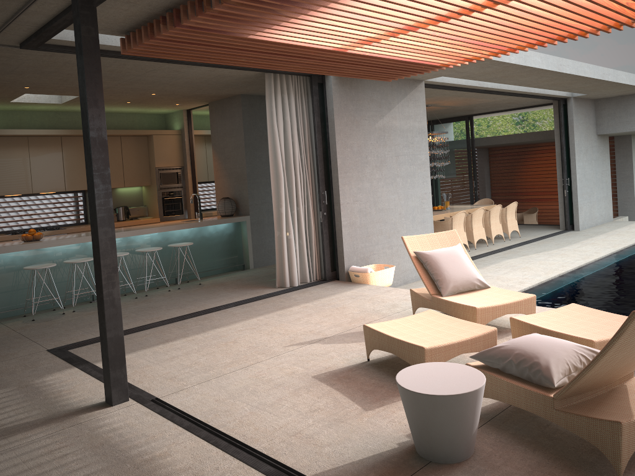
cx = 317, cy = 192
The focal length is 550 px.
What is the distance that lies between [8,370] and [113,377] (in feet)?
5.21

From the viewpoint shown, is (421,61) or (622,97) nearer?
(421,61)

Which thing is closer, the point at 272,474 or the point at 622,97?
the point at 272,474

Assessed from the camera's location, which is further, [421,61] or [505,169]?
[505,169]

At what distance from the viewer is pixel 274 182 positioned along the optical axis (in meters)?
7.50

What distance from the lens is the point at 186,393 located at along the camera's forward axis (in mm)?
4006

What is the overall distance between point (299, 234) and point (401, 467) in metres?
4.97

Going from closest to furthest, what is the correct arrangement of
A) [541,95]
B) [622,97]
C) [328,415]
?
[328,415] < [541,95] < [622,97]

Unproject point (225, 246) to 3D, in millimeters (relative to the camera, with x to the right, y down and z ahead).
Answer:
(-1531, 914, 9108)

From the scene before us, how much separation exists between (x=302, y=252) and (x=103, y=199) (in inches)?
163

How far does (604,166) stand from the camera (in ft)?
48.0

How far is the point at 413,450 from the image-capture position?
2970 mm

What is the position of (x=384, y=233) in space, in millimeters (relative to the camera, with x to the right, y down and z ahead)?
(1022, 638, 8327)

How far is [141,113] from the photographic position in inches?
420

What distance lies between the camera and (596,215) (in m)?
14.1

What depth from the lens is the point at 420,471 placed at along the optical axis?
276 centimetres

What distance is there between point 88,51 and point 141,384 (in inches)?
99.4

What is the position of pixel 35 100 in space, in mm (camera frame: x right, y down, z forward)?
(-4424, -1444, 8603)

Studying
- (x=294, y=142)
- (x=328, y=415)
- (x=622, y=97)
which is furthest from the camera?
(x=622, y=97)

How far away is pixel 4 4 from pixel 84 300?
4.56 m

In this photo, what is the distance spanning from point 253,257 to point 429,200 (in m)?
3.11

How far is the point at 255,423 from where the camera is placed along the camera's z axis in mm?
3446

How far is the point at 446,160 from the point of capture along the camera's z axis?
16.9 metres
